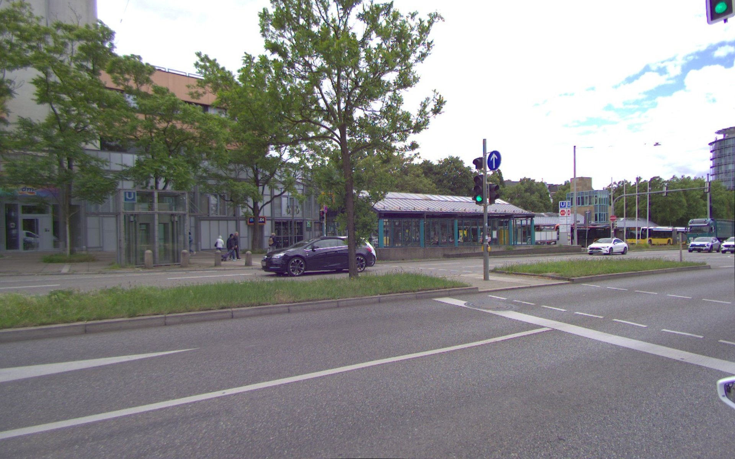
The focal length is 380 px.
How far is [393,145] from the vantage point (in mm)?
10075

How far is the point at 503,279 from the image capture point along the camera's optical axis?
1121 cm

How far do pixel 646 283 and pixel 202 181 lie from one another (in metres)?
26.7

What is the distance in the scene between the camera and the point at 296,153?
27.6 meters

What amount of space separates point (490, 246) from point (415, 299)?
943 inches

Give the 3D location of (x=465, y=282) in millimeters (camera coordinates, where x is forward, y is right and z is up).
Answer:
(9494, 2389, -1209)

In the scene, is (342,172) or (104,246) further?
(104,246)

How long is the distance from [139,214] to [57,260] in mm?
4893

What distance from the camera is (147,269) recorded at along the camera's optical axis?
52.9ft

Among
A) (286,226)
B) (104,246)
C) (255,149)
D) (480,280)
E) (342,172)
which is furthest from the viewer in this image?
(286,226)

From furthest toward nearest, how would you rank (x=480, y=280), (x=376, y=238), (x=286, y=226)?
(x=286, y=226)
(x=376, y=238)
(x=480, y=280)

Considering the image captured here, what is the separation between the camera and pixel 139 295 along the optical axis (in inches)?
259

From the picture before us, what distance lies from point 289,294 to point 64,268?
13.7 m

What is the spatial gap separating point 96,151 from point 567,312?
32.8 meters

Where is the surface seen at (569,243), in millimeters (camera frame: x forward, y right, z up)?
(34988, 18493, -1047)

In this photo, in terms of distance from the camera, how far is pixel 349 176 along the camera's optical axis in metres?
9.06

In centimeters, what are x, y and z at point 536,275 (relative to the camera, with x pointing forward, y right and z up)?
(1209, 533, -133)

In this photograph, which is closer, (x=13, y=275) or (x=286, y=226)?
(x=13, y=275)

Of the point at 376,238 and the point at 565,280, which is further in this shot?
the point at 376,238

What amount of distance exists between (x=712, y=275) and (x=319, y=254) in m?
13.6

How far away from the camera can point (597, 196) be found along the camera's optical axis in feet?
209

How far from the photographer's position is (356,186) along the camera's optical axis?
927cm

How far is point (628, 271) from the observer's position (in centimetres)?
1333
